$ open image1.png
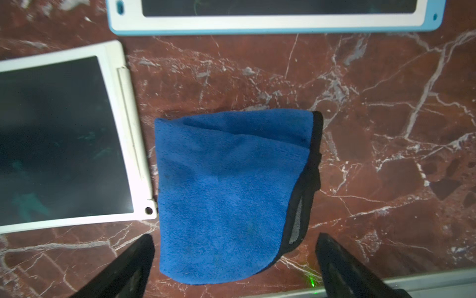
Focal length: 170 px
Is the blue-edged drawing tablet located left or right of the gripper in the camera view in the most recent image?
left

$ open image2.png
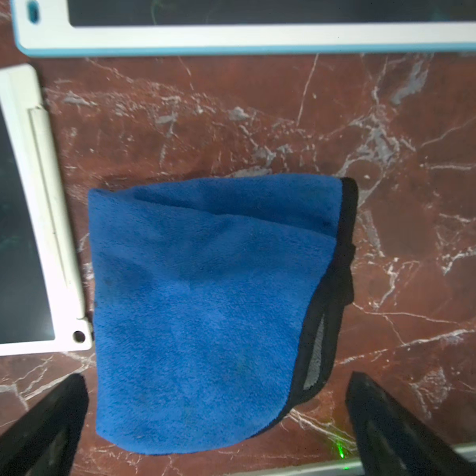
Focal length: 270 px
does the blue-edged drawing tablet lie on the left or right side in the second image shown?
left

